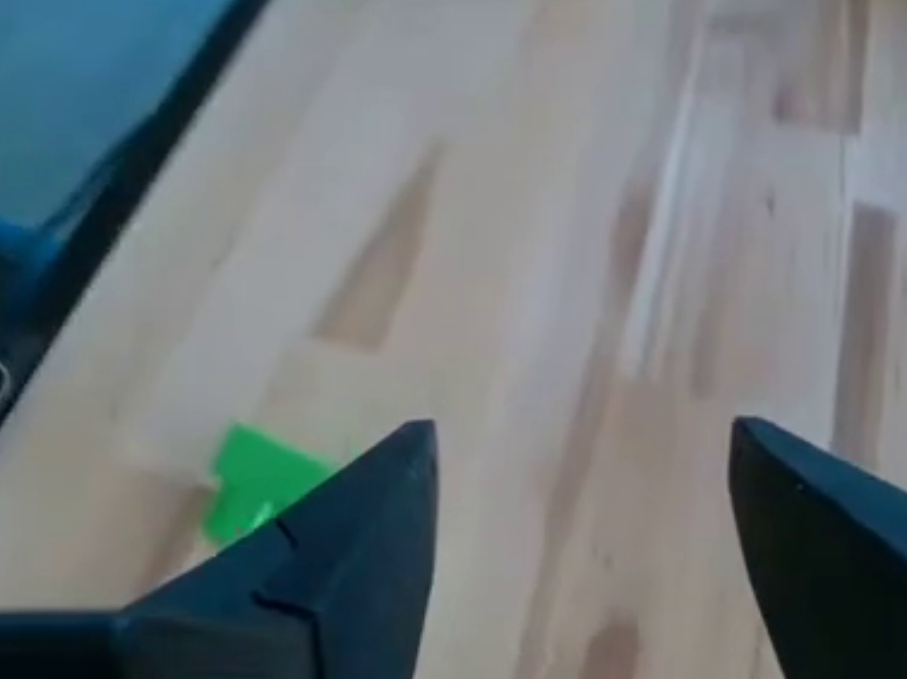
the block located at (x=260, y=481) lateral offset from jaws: Left 0.10 meters
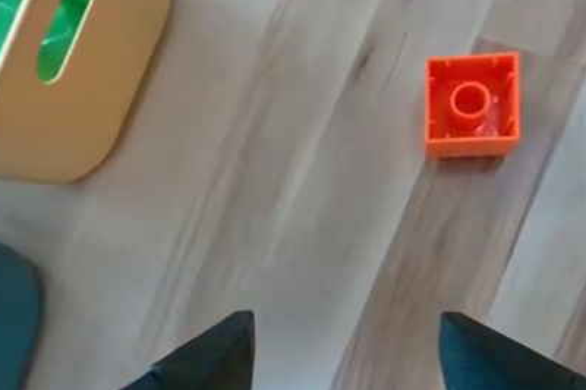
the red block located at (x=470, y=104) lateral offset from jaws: Right 0.05 meters
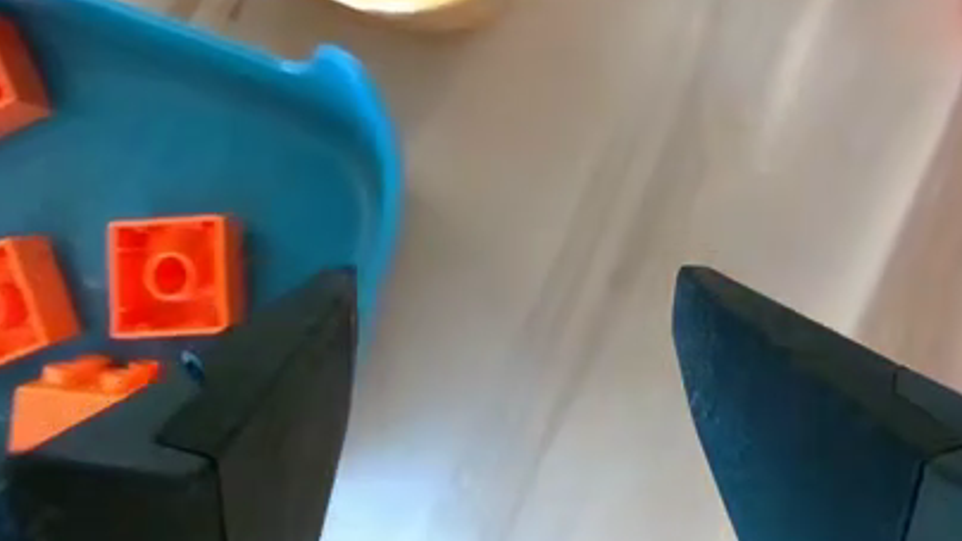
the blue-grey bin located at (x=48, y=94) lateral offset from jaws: Left 0.14 meters
